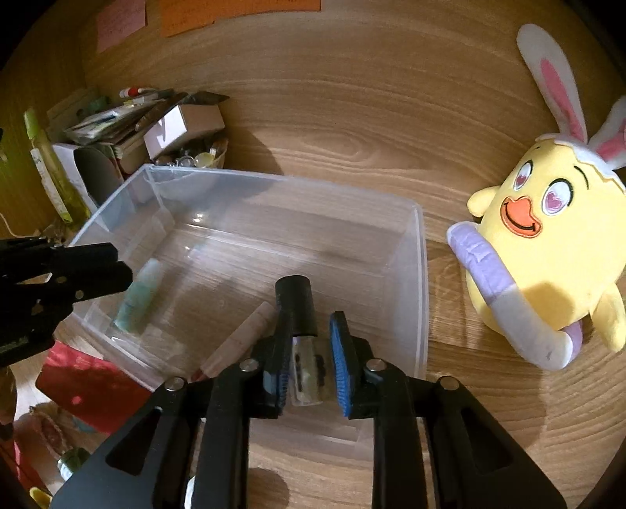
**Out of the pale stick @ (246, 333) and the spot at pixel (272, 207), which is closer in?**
the pale stick @ (246, 333)

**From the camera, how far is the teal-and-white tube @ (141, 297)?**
17.6 centimetres

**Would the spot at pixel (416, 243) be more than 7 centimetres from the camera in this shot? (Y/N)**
Y

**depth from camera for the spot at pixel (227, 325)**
17.6 centimetres

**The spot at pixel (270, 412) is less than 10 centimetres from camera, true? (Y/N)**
Y

